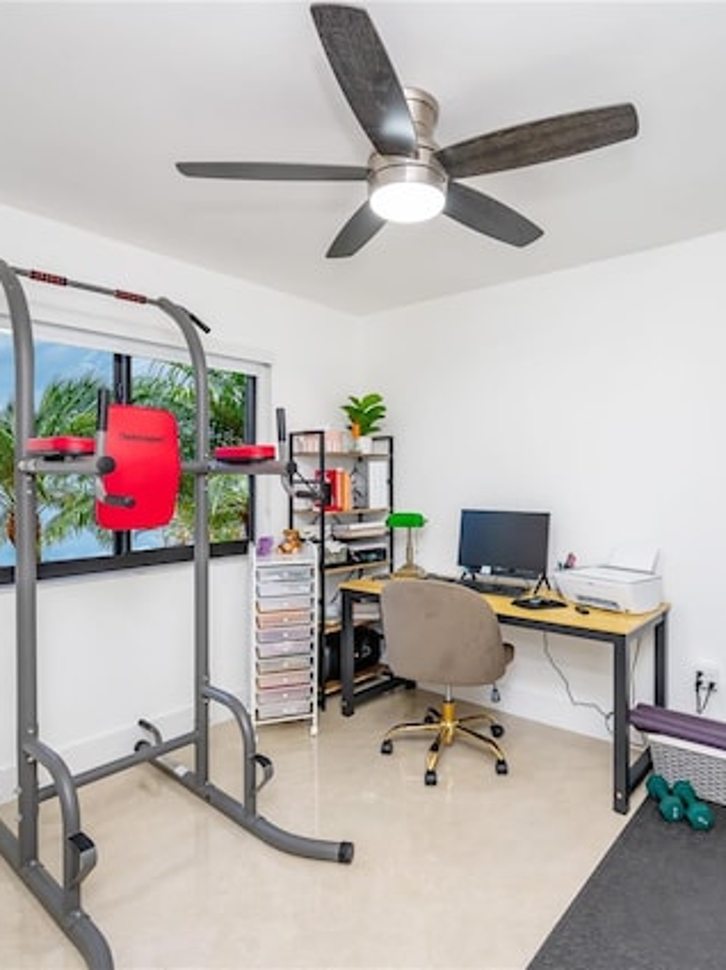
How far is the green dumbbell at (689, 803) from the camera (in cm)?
230.7
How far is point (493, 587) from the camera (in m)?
3.179
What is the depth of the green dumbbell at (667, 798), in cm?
236.3
